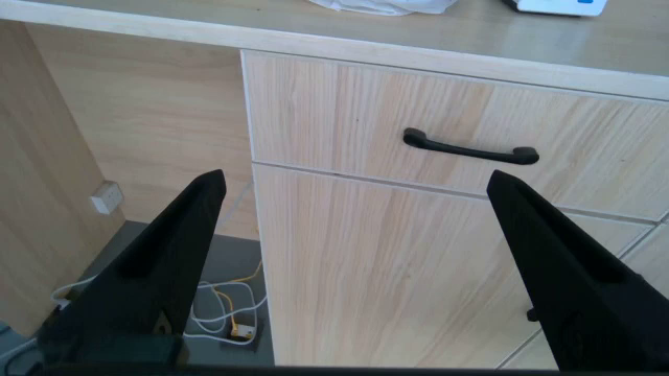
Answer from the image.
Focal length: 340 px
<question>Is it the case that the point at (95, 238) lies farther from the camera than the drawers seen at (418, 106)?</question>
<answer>yes</answer>
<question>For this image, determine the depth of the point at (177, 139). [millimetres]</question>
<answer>1077 millimetres</answer>
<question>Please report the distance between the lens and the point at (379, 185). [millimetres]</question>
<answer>394 millimetres</answer>
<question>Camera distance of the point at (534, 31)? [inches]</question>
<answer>13.1 inches</answer>
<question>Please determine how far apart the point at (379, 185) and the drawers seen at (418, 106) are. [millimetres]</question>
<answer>106 millimetres</answer>
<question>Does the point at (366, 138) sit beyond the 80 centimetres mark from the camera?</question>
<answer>no</answer>
